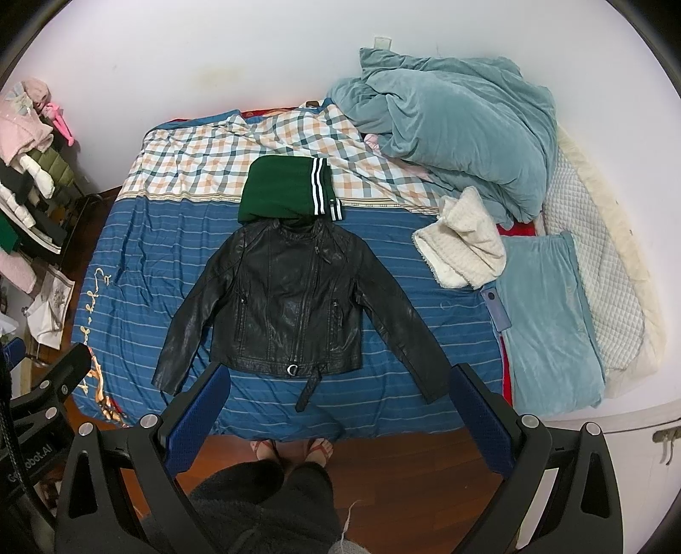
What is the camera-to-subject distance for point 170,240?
0.727m

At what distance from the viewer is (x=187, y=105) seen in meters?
0.916

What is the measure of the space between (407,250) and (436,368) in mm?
364

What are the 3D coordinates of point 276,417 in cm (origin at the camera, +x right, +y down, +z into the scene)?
(-14.3, 29.2, 54.8)

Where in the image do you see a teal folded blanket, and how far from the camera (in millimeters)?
[549, 315], 631 millimeters

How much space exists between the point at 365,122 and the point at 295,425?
1012 mm

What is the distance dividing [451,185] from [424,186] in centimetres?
10.0

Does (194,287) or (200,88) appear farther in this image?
(200,88)

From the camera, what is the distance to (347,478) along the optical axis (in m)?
0.863

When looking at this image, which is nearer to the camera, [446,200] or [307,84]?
[446,200]

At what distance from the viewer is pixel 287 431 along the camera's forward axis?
1.805ft

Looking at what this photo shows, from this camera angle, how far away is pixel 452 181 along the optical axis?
2.571 feet

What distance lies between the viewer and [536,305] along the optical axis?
0.660m

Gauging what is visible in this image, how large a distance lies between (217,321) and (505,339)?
817mm

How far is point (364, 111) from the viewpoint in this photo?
0.818m

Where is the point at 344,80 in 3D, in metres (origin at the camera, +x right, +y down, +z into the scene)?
(0.030, -0.925, 0.880)

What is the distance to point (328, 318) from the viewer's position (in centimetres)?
65.4
